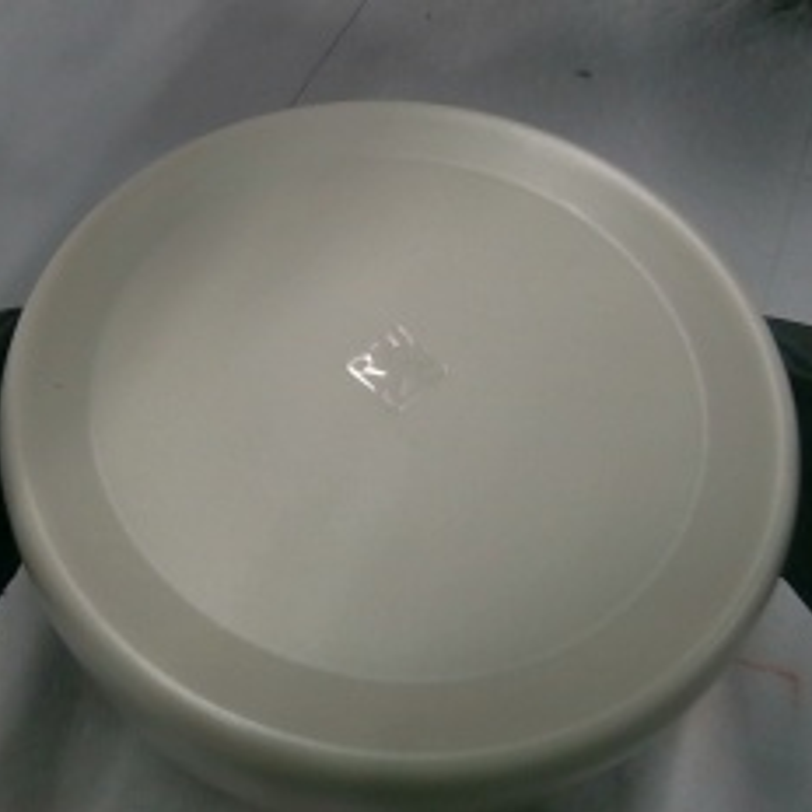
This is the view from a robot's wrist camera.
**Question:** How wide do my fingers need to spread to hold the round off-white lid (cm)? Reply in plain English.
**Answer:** From the image, the width of the round off-white lid is estimated at 7.7 cm.

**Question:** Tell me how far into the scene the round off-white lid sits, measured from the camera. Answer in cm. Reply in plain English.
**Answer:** The camera sees the round off-white lid at a depth of 7.6 cm.

